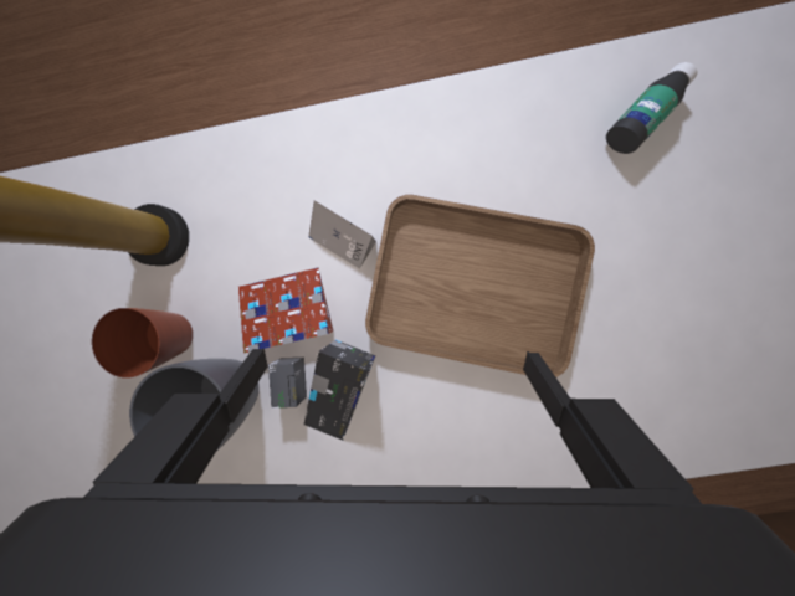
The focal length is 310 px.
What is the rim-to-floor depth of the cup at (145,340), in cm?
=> Around 7.0 cm.
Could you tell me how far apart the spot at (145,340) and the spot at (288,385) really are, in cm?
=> Around 23.7 cm.
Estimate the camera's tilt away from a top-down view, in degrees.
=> Around 3°.
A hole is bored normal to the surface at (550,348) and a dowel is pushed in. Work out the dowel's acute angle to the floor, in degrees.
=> Around 90°.
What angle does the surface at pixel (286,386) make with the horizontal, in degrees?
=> Around 0°.
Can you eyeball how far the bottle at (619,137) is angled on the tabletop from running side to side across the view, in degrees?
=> Around 48°.
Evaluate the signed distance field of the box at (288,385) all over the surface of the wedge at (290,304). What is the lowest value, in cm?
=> Around 2.1 cm.
